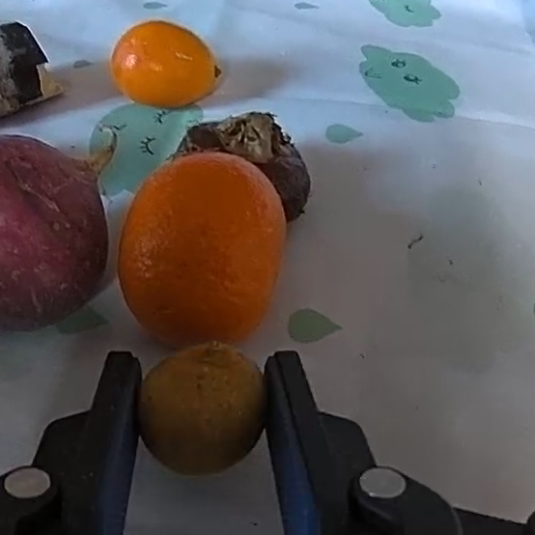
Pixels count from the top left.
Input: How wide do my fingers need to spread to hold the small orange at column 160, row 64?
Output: 1.7 inches
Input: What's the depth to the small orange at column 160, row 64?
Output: 8.8 inches
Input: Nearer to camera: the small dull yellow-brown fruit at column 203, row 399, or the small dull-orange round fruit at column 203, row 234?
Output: the small dull yellow-brown fruit
